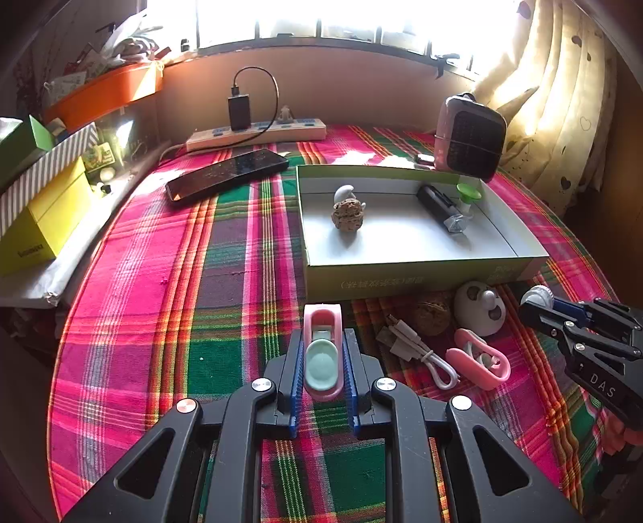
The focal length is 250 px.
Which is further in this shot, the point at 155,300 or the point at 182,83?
the point at 182,83

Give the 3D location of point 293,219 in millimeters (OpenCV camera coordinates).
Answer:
(-26, -52, 232)

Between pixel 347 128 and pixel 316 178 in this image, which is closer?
pixel 316 178

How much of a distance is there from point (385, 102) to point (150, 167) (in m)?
0.542

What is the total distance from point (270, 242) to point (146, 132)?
473 mm

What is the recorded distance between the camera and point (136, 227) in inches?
8.76

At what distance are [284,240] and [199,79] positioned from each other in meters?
0.508

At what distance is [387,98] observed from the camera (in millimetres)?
476

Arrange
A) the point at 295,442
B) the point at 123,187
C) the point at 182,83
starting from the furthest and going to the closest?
the point at 182,83 → the point at 123,187 → the point at 295,442

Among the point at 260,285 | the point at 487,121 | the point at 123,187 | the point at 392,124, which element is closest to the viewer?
the point at 260,285

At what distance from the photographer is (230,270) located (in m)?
0.187

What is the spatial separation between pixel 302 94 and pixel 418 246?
0.475 metres

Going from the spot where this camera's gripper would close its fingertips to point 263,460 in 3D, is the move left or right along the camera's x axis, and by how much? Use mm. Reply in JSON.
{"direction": "left", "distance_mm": 30}

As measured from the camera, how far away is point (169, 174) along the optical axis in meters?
0.310

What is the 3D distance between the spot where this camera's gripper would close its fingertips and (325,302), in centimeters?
4.2

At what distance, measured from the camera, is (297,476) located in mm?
96

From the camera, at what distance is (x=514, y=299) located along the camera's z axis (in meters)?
0.179

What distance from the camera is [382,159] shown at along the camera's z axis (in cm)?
35.3

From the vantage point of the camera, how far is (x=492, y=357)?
12.8 centimetres

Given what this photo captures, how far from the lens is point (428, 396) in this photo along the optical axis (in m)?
0.127

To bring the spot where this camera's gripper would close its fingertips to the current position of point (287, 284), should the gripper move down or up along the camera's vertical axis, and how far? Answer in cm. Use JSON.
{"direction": "up", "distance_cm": 2.7}

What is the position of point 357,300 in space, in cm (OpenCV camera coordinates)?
(2.5, 1.9, 17.3)

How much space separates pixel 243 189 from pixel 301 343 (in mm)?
222

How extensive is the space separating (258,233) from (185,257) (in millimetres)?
71

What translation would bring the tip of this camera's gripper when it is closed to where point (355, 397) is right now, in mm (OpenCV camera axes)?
(11, 5, -58)

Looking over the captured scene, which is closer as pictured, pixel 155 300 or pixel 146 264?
pixel 155 300

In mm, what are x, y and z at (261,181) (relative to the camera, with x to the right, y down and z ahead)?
(-74, -113, 283)
